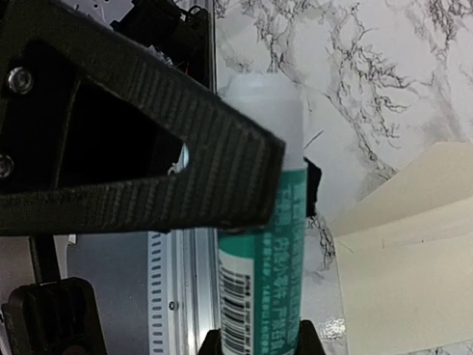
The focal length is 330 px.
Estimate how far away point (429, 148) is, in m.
0.257
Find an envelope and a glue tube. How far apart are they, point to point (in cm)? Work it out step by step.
Envelope: pixel (449, 254), depth ≈ 22.4 cm
Glue tube: pixel (260, 259), depth ≈ 6.4 cm
Difference across the image ≈ 16.4 cm
Depth difference = 22.4 − 6.4 = 16.0 cm
Distance = √(difference across the image² + depth difference²) = √(16.4² + 16.0²) = 22.9 cm
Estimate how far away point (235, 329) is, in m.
0.068
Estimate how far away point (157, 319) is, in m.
0.377
